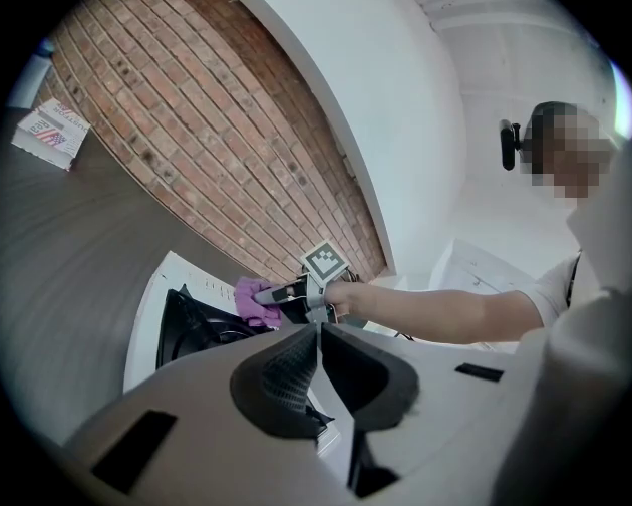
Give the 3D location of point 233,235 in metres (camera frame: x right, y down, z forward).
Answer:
(-0.331, -0.070, 0.561)

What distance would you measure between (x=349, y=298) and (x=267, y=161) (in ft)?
1.784

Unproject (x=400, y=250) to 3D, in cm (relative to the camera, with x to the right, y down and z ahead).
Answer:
(63.2, -1.7, 104.6)

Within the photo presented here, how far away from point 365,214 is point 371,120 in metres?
0.519

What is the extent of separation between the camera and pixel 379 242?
1.103m

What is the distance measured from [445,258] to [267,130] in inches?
69.26

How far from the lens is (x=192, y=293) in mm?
182

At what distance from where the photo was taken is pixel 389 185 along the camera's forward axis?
2.247ft

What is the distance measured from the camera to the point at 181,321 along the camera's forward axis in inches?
5.32

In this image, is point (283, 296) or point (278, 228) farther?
point (278, 228)

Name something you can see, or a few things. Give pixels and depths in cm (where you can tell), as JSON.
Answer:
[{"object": "dark desk", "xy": [73, 238]}, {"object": "white stove", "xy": [151, 309]}, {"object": "booklet", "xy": [50, 129]}, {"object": "purple cloth", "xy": [248, 295], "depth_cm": 27.5}, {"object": "brick wall", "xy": [223, 127], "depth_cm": 36.9}]

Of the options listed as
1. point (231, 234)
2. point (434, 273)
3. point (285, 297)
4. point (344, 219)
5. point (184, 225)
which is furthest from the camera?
point (434, 273)

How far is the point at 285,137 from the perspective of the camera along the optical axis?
486 mm

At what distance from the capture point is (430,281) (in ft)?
3.968

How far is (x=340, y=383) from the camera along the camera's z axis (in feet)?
0.276

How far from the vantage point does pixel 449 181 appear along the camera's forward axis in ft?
3.515

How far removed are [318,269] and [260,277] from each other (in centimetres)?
53.0
